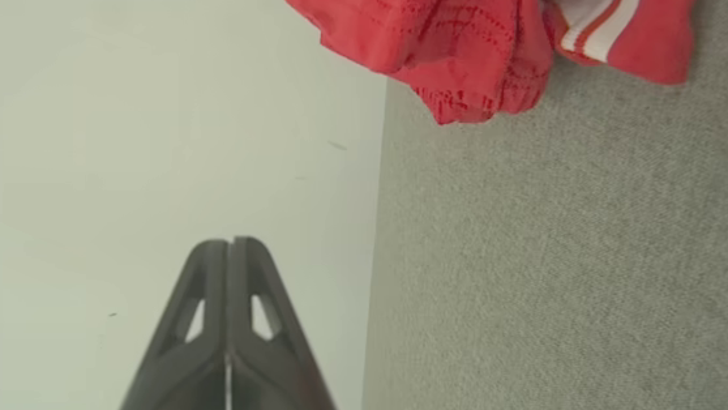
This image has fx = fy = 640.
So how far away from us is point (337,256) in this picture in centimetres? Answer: roughly 66.8 cm
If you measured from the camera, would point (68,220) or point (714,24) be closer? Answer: point (714,24)
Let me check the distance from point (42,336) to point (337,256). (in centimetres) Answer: roughly 32.7 cm
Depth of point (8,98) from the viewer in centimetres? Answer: roughly 55.7 cm
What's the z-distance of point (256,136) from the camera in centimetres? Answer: roughly 61.0 cm
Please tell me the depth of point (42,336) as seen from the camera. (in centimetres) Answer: roughly 63.6 cm
